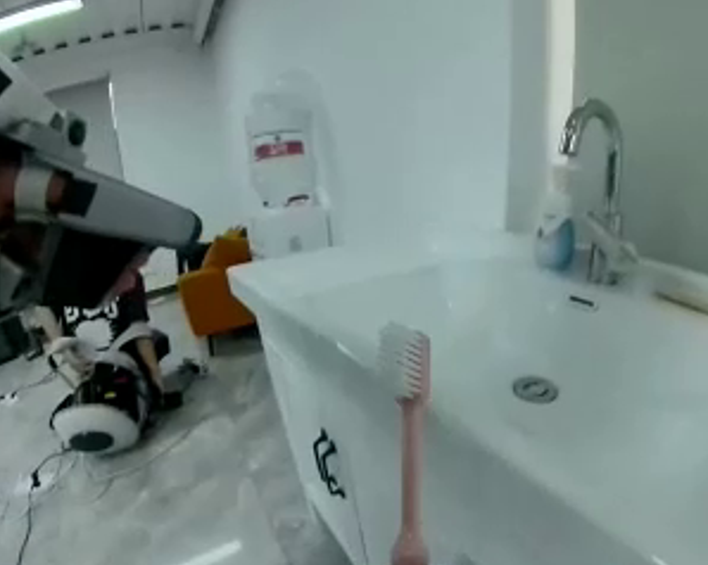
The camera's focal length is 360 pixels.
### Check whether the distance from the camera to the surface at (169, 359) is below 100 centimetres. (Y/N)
N

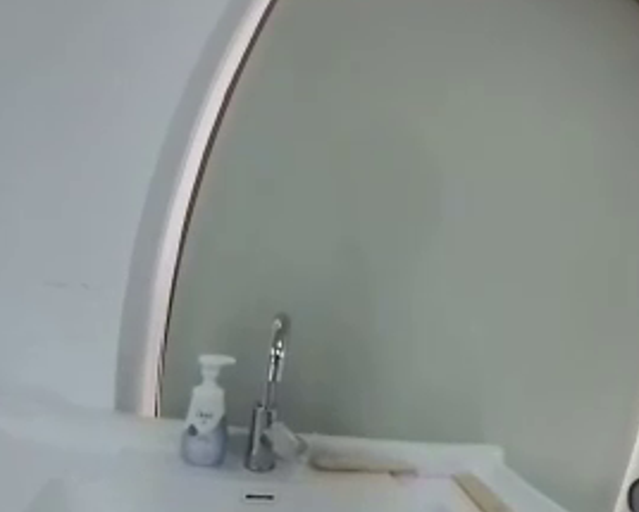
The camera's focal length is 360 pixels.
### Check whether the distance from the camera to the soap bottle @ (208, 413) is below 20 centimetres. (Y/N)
N

